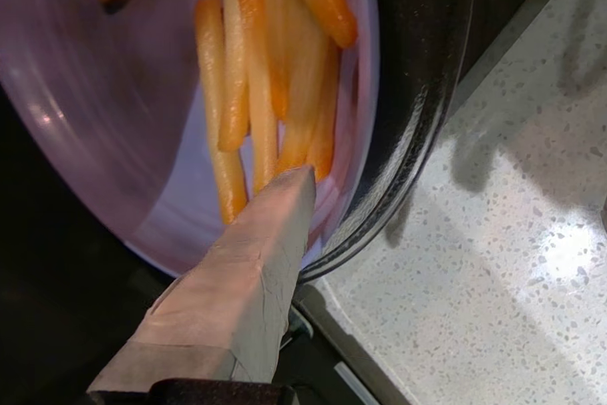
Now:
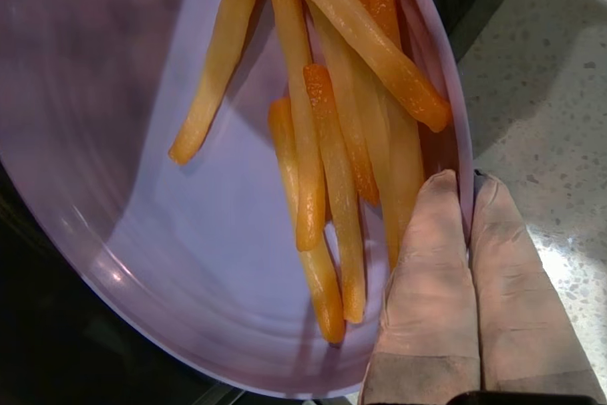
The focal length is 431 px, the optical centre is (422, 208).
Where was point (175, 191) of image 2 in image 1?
hidden
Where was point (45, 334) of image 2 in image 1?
[93, 280]
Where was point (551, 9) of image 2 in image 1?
out of view
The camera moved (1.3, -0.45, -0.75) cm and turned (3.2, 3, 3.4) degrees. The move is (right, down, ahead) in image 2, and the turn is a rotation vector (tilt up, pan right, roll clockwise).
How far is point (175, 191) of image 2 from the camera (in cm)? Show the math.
In image 1: hidden, so can't triangulate
Depth by eye ~ 19.5 cm
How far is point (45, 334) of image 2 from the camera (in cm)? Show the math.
In image 1: (93, 280)
Lens distortion: too large to triangulate
Depth by eye ~ 22.3 cm
